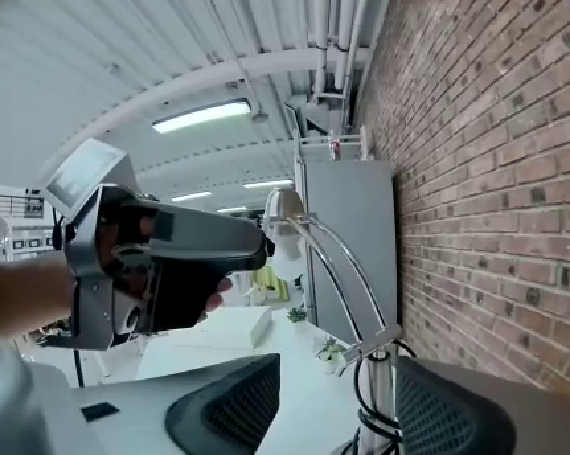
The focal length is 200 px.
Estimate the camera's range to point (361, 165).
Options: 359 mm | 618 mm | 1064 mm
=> 1064 mm
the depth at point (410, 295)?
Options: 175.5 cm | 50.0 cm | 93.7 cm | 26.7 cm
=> 93.7 cm
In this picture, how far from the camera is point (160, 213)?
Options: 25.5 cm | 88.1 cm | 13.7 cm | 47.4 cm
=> 13.7 cm
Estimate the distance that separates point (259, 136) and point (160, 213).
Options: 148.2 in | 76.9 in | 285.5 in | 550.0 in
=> 148.2 in
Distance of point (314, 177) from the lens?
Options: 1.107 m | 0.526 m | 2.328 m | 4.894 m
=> 1.107 m
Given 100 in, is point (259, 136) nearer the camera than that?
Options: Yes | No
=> No
